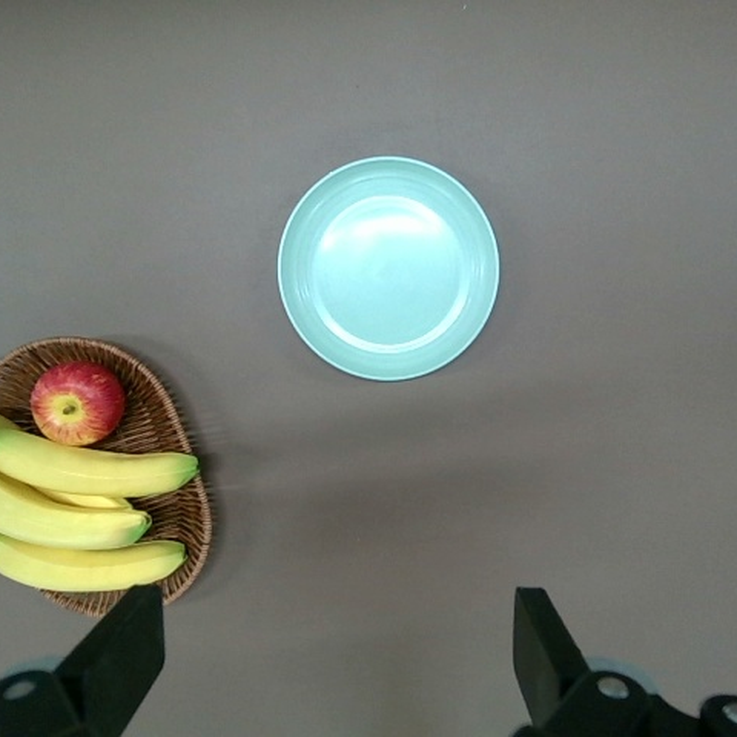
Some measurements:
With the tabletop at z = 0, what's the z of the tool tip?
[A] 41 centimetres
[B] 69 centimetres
A

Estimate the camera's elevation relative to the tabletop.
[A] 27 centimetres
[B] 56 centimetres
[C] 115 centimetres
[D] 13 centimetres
B

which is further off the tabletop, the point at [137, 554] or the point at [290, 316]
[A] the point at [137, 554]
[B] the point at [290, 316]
A

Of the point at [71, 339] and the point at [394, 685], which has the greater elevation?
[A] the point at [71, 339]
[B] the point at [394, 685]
A

